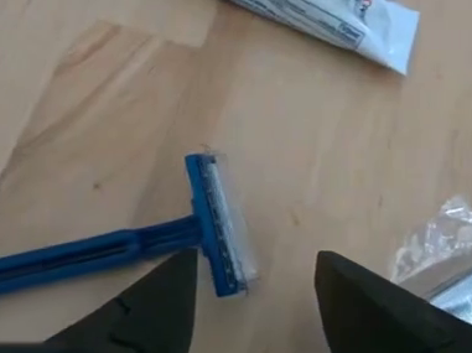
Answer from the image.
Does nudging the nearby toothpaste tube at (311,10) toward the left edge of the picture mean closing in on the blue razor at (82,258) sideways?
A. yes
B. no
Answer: A
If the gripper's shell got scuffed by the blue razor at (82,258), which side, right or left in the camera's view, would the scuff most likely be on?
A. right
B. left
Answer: B
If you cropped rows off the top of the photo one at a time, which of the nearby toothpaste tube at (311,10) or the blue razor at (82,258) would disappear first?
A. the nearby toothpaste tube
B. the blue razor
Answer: A
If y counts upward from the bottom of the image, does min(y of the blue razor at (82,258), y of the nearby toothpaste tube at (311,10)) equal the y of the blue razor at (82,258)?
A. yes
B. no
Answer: A
